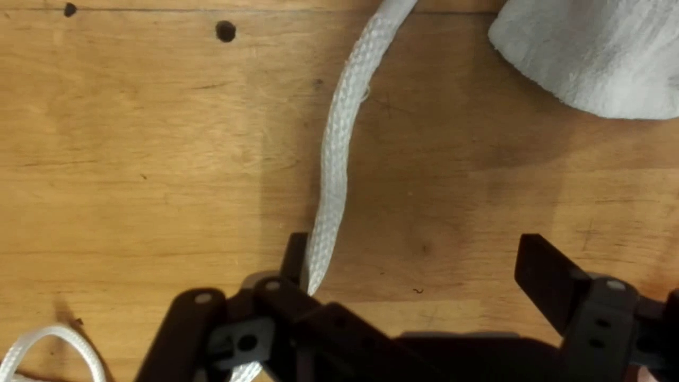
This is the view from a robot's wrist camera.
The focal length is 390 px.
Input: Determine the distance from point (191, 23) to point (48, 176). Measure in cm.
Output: about 10.7 cm
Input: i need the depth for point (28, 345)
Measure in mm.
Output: about 207 mm
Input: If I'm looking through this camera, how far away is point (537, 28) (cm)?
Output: about 17.6 cm
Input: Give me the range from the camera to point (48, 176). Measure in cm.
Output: about 19.8 cm
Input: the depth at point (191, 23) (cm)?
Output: about 18.1 cm
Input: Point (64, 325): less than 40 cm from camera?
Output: yes
